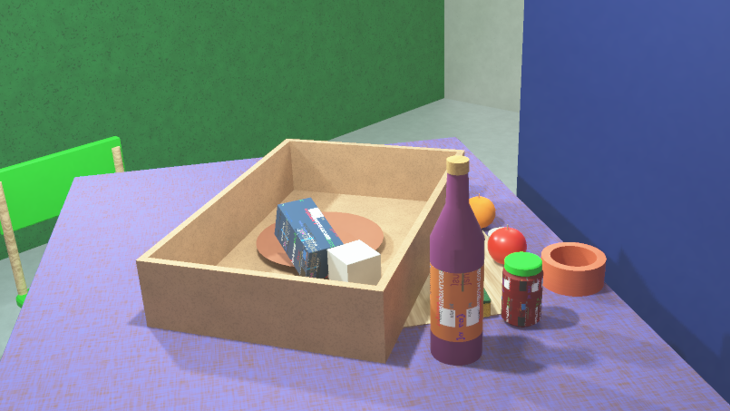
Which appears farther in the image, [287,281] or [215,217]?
[215,217]

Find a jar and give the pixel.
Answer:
(521, 289)

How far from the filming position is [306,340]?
1.146 m

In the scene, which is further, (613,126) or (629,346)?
(613,126)

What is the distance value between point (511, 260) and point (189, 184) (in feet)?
2.987

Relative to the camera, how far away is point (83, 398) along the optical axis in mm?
1068

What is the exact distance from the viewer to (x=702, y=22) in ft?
4.137

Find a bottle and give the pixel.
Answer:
(456, 273)

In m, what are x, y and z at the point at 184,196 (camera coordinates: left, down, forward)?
(0.410, -0.021, 1.739)

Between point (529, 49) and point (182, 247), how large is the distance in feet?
3.575

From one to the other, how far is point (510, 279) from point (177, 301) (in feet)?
1.684

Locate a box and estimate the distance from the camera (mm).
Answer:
[355,263], 1240 mm

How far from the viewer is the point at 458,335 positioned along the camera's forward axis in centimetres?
108.7

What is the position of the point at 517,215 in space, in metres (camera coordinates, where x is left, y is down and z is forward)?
(-0.310, 0.020, 1.574)

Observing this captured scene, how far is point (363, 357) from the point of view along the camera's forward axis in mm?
1127

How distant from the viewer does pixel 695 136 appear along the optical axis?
131.5 cm

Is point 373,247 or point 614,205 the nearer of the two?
point 373,247

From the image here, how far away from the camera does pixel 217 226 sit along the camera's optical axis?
140.5cm

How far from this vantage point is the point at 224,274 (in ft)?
3.757

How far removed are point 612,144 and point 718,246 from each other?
1.222 feet
